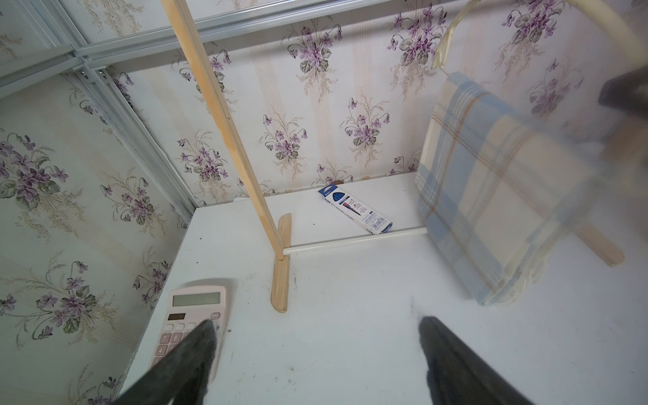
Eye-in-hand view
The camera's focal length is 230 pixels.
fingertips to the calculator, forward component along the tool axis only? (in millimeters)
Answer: 237 mm
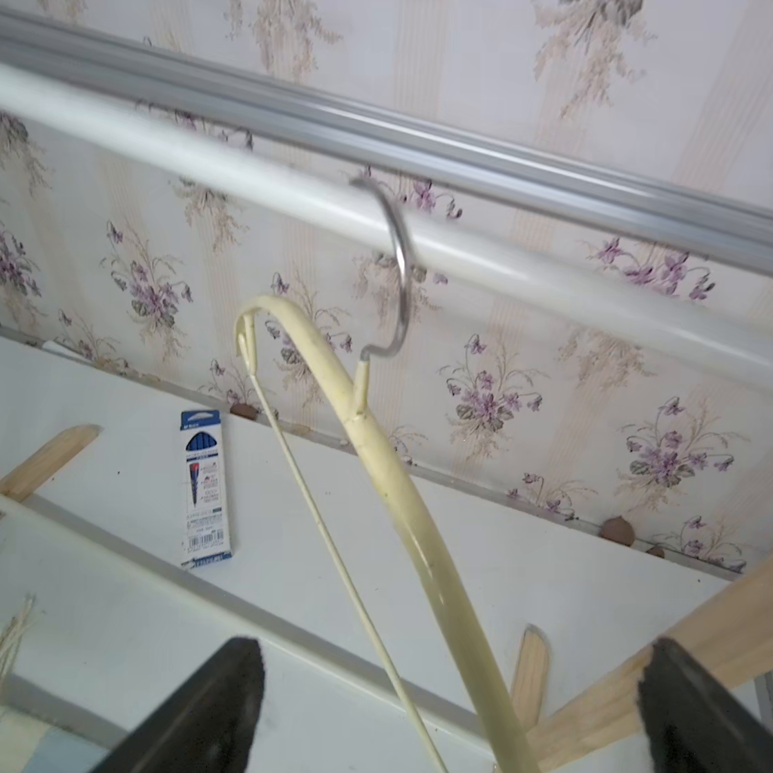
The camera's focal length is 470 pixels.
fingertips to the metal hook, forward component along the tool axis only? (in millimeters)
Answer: 62 mm
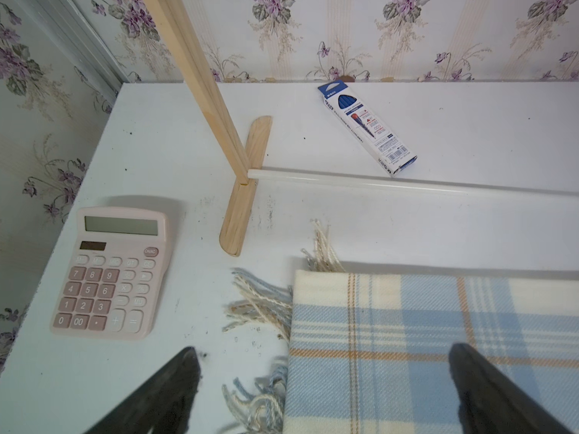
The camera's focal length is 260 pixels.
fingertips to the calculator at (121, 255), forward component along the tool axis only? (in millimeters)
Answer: 206 mm
